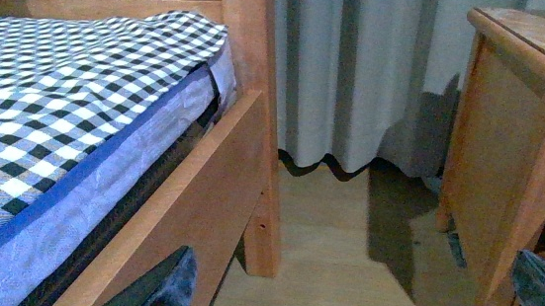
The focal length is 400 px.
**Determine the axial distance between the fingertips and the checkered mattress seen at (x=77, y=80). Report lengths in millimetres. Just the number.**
214

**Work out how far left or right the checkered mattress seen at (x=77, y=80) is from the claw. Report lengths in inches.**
7.4 to the left

